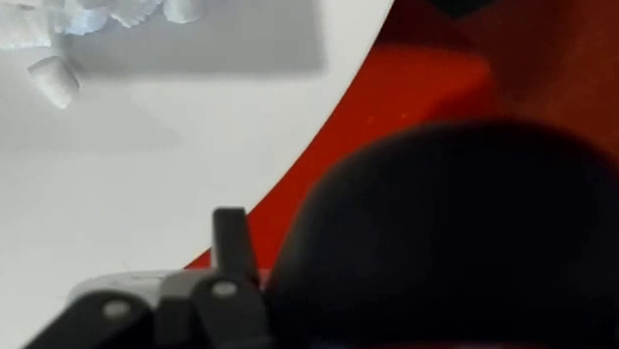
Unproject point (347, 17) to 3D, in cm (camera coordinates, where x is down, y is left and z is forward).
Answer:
(-9.0, -2.0, 42.7)

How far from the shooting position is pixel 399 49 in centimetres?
79.4

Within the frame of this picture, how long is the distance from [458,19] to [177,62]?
97.1 cm

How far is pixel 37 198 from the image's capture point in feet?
1.53

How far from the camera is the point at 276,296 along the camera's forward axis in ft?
0.40

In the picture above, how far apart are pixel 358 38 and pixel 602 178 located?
0.33 metres

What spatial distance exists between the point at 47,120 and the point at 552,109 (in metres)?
1.20

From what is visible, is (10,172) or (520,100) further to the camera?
(520,100)

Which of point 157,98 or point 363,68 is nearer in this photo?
point 157,98

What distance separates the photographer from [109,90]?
1.404ft

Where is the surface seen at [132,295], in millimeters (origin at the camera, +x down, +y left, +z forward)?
(20, 29, 119)

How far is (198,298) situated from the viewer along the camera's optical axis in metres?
0.12

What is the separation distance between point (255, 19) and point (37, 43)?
0.415 feet

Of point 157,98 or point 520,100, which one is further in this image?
point 520,100

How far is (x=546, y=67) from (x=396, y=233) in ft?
4.48

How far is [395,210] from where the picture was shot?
0.12 meters

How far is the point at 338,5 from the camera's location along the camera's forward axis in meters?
0.42

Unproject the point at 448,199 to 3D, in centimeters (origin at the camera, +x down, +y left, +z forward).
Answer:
(0.4, -2.0, 11.4)

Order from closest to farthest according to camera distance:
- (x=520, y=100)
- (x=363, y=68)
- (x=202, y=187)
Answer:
1. (x=202, y=187)
2. (x=363, y=68)
3. (x=520, y=100)

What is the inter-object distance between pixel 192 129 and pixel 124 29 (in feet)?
0.26

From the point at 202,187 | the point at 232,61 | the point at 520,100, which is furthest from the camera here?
the point at 520,100

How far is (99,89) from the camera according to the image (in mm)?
426

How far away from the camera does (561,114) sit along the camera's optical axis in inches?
58.12
